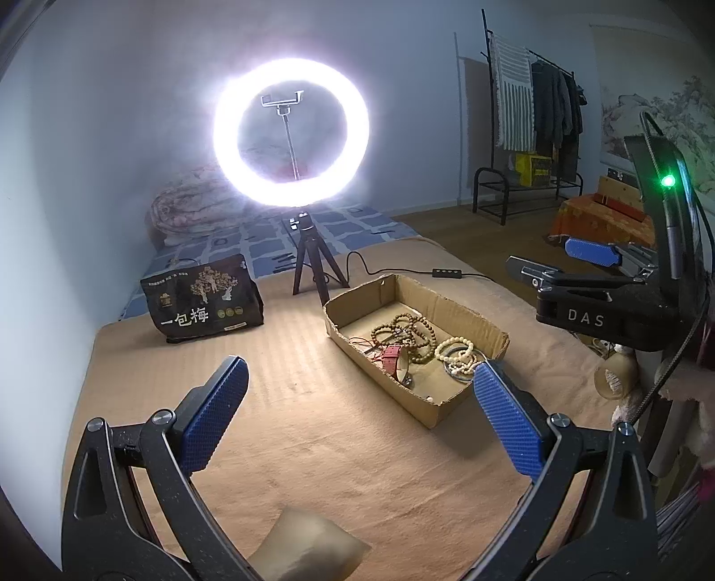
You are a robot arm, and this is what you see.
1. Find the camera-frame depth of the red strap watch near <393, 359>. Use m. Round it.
0.34 m
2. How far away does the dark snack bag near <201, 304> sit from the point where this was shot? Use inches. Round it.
18 in
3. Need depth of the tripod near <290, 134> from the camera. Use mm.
398 mm
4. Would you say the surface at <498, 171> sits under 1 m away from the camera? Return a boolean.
false
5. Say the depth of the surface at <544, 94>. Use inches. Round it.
55 in
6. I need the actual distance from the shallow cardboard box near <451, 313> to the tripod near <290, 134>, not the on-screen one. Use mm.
397 mm
